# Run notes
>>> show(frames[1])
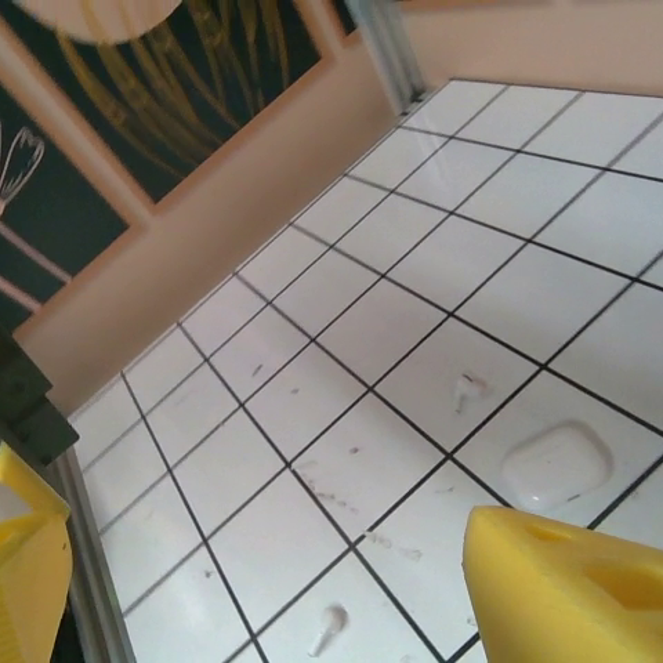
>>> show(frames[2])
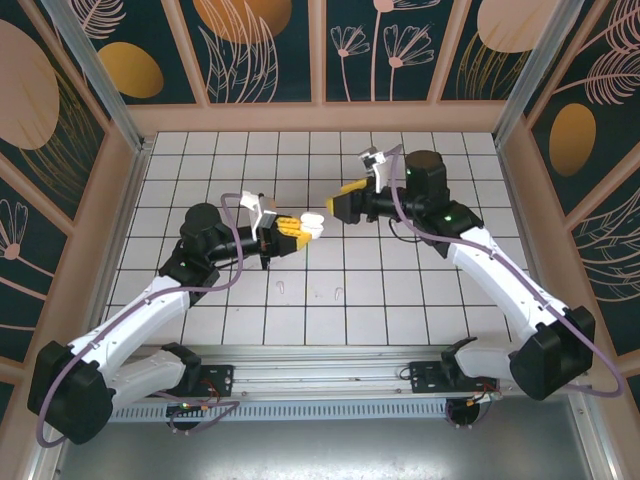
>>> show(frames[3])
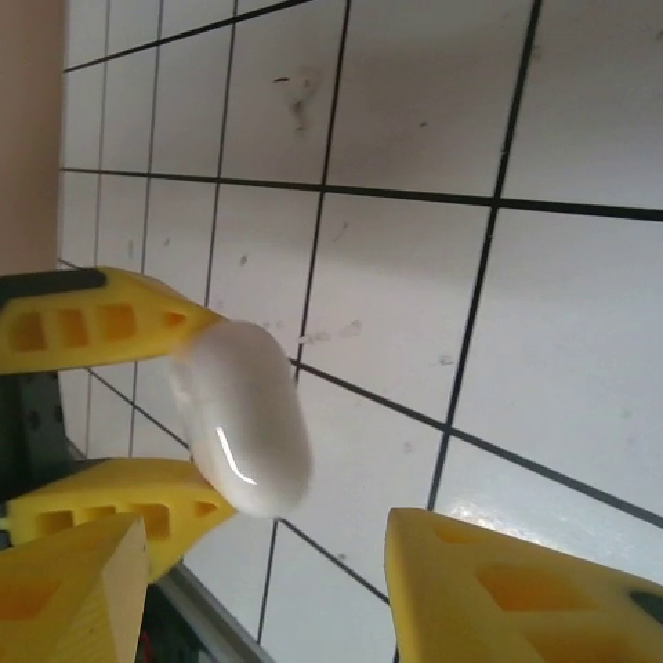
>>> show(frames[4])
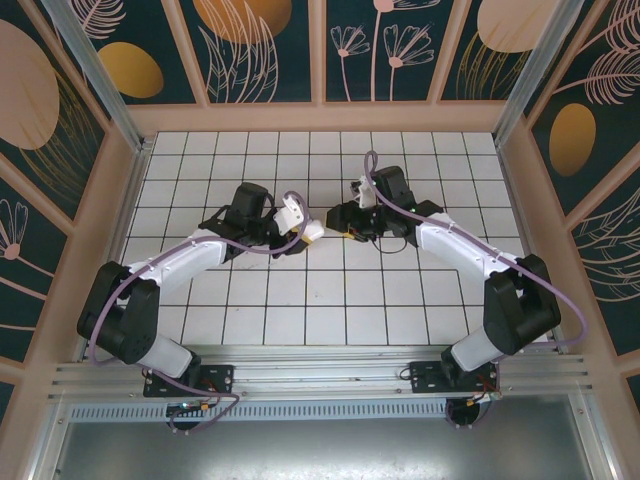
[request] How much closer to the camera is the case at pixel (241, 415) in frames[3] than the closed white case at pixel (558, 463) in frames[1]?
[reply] 9.2 in
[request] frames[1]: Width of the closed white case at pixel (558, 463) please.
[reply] 2.7 in
